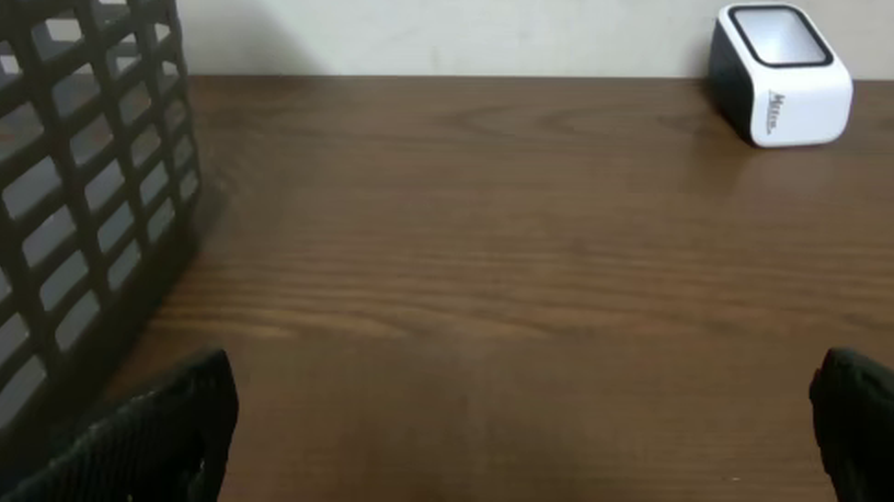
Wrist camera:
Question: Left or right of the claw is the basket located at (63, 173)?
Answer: Left.

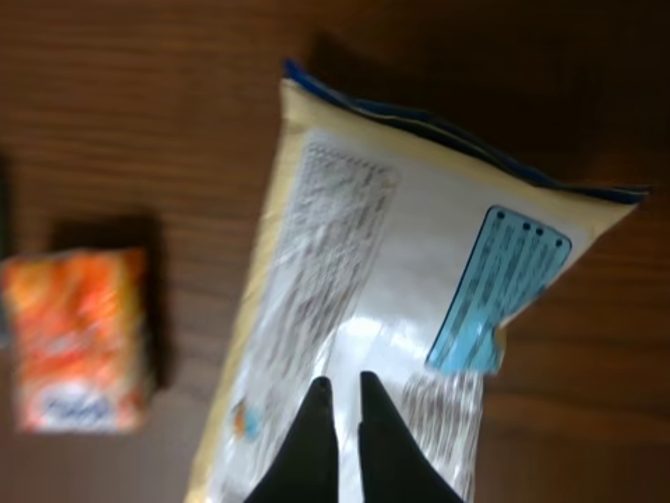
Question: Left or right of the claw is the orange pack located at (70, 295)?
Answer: Left.

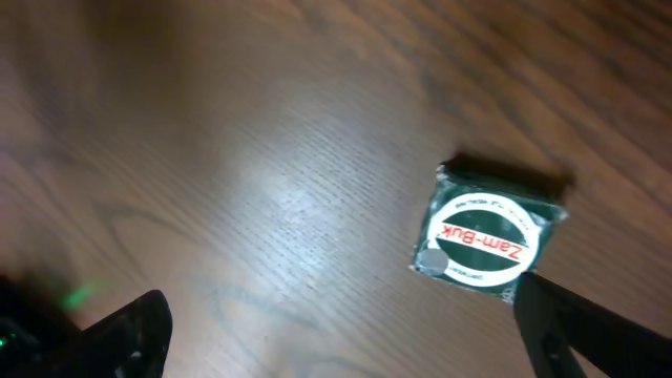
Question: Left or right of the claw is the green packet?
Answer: Right.

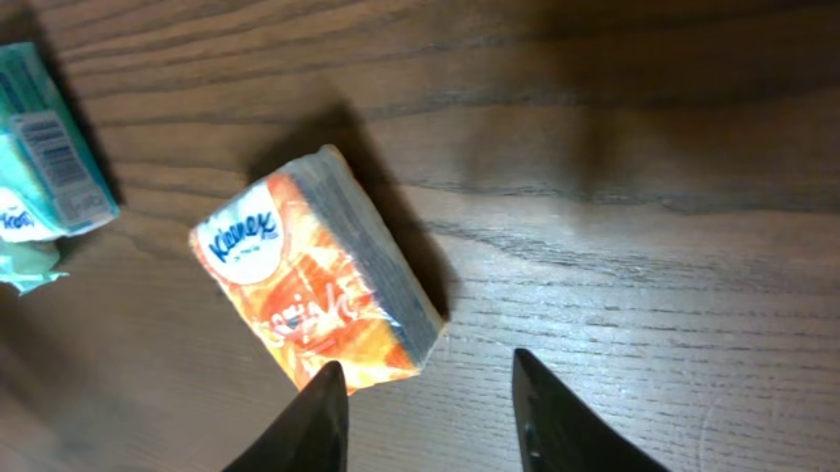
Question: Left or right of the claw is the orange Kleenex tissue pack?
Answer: Left.

